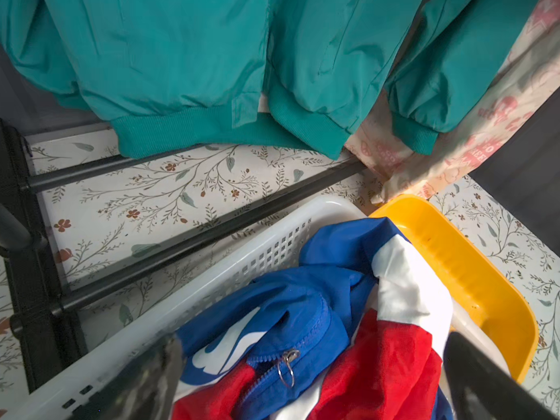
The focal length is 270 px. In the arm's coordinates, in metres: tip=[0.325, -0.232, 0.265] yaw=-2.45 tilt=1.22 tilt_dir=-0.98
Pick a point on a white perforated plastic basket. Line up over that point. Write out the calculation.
White perforated plastic basket: at (270, 250)
Where the gripper would land: (261, 398)
Error right in the picture ≈ 0.000 m
Error up in the picture ≈ 0.127 m
Picture right, in the arm's axes = (cos(yaw), sin(yaw)) = (cos(-2.45), sin(-2.45)) = (-0.770, -0.638)
Picture up, in the arm's axes = (-sin(yaw), cos(yaw)) = (0.638, -0.770)
Move = error right × picture right + error up × picture up = 0.000 × (-0.770, -0.638) + 0.127 × (0.638, -0.770) = (0.081, -0.098) m
Target = tip + move = (0.325, -0.232) + (0.081, -0.098) = (0.406, -0.330) m
Length of the move = √(0.081² + (-0.098)²) = 0.127 m
Lined up already (within 0.02 m)? 0.127 ≥ 0.02, so no
